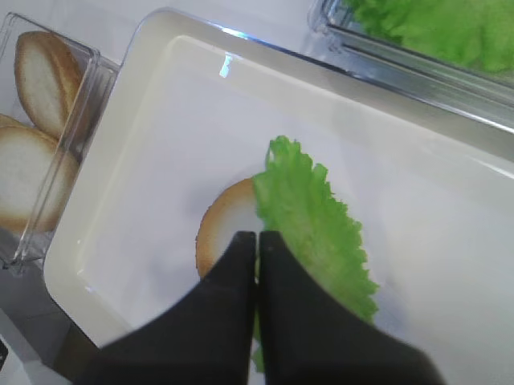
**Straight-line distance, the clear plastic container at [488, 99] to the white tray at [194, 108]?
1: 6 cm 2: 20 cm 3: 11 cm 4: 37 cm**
2: 20 cm

